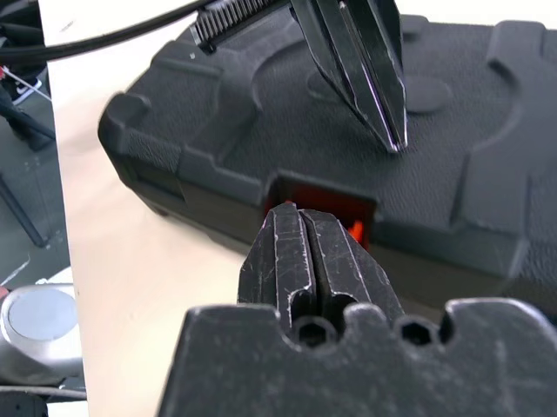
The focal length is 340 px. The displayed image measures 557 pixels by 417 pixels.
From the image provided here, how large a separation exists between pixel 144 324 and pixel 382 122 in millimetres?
142

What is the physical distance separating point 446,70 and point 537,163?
0.059 meters

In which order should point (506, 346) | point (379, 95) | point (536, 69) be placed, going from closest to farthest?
1. point (506, 346)
2. point (379, 95)
3. point (536, 69)

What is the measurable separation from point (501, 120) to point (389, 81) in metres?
0.046

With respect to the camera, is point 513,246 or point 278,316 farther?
point 513,246

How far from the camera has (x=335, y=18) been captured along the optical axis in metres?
0.113

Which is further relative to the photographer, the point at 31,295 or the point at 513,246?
the point at 31,295

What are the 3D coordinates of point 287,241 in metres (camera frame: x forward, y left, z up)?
(0.072, -0.002, -0.007)

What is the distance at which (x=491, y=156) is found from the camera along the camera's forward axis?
115 millimetres

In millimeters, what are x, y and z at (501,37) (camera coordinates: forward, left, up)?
(155, -101, 76)

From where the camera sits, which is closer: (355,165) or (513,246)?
(513,246)

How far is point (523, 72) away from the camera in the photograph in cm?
14.1

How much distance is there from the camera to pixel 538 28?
0.155 meters

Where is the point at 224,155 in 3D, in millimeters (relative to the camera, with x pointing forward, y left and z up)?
(134, 20, 20)

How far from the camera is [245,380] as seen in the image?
0.034 metres

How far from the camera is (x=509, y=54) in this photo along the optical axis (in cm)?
14.8

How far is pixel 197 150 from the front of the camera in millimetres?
137

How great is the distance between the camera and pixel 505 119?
12.5 centimetres

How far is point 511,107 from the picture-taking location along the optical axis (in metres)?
0.128

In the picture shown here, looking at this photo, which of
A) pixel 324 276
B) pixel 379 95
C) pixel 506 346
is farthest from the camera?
pixel 379 95

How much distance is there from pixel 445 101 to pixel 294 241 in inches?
4.01

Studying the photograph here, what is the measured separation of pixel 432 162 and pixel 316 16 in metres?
0.062

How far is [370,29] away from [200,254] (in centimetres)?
13.3
